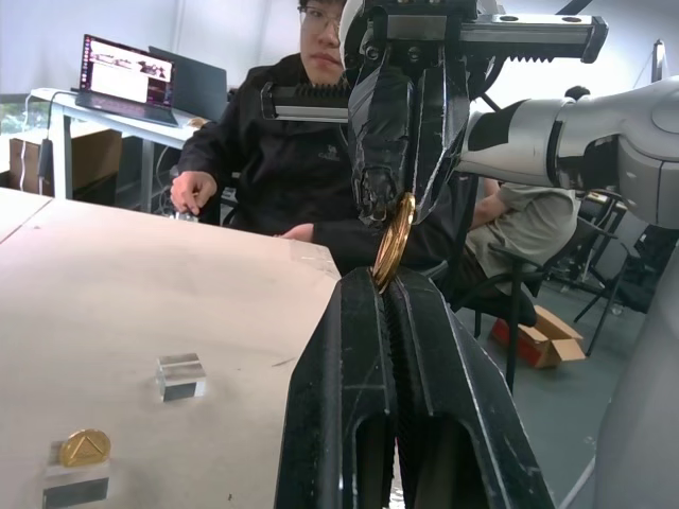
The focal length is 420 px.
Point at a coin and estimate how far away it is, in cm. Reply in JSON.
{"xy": [393, 242], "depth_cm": 8.6}
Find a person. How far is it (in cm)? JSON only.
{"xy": [279, 158], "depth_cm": 89.6}
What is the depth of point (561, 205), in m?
1.47
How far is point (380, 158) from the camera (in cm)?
9.8
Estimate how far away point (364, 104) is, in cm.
12.1
